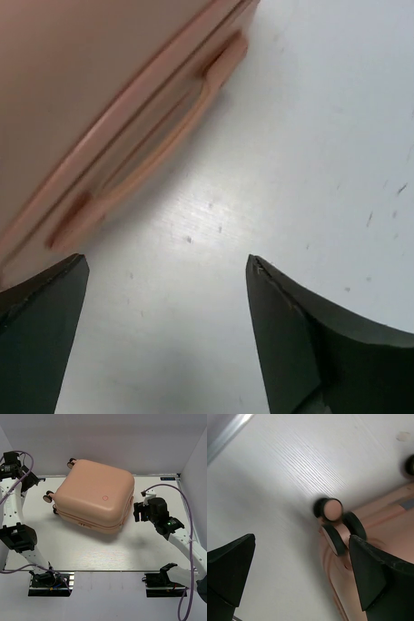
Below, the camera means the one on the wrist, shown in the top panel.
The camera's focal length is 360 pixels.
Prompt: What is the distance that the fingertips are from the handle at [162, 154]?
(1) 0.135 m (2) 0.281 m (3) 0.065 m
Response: (1) 0.135 m

